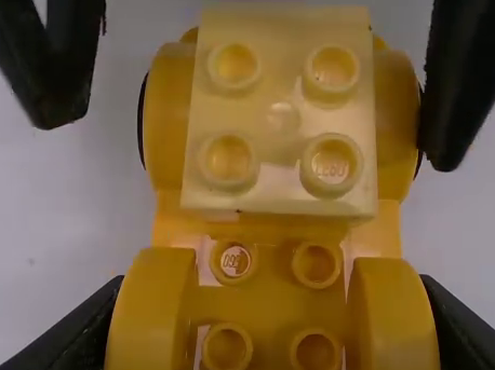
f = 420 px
Question: In the image from the wrist camera, what shift lines the gripper up on the block @ (281,139)?
1) 0.3 cm right / 4.2 cm up
2) 0.3 cm right / 4.2 cm down
Answer: 1

